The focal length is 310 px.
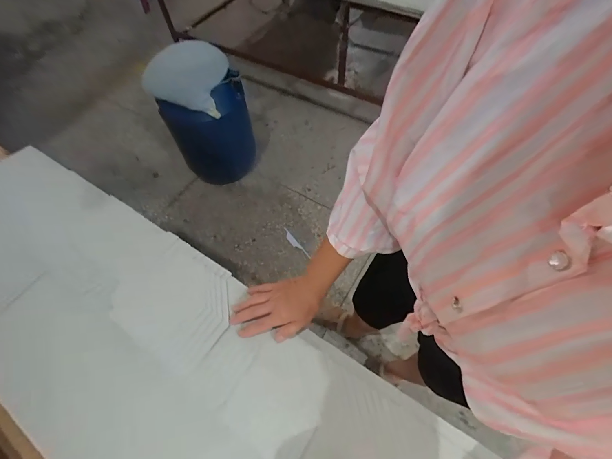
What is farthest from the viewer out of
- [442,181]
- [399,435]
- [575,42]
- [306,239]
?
[306,239]

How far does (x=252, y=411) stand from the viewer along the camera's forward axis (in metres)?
0.48

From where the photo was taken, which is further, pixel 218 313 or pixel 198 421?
pixel 218 313

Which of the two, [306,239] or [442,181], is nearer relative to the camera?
[442,181]

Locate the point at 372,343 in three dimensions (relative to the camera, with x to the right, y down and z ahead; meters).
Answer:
(0.255, 0.431, 1.172)

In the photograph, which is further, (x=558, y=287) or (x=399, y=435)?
(x=399, y=435)

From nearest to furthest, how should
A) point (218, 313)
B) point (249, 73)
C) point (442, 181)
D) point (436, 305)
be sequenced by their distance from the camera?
point (442, 181) < point (436, 305) < point (218, 313) < point (249, 73)

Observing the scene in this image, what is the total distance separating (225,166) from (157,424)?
128.4 centimetres

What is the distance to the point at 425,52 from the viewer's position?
0.25 m

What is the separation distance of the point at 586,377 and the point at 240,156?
152.3 centimetres

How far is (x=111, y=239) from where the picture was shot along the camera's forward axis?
0.61 m

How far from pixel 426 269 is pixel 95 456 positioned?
1.712 ft

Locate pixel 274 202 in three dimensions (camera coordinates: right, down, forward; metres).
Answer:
(-0.157, -0.133, 1.521)

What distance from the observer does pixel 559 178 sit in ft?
0.58

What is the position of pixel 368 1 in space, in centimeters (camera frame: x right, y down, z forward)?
(25.9, -94.2, 126.8)

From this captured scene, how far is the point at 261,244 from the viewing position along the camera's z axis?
140.9 cm

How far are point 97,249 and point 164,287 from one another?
17.0 cm

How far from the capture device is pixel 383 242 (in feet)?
1.51

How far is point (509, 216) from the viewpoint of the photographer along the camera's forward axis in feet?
0.67

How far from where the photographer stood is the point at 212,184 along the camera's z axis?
5.190ft

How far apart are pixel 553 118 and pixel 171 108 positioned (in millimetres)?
1267

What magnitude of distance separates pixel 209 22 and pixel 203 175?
1.20m

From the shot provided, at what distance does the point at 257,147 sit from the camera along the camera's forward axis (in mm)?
1557
